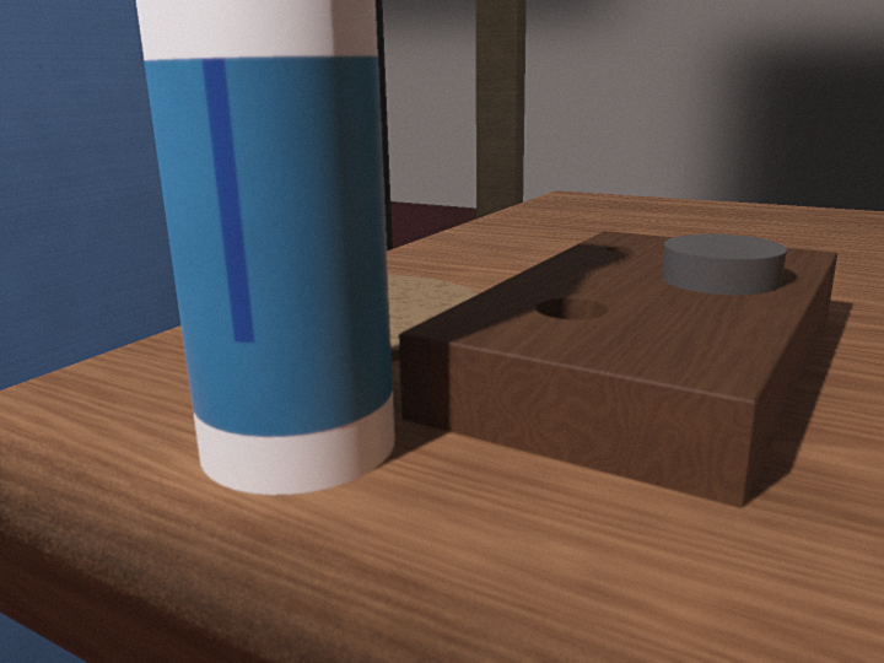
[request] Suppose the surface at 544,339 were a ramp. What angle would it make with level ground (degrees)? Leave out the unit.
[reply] 0
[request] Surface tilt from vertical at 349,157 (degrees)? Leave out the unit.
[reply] 0
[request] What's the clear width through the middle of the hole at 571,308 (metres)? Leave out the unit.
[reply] 0.02
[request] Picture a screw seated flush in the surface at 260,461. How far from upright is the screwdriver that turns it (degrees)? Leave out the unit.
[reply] 90
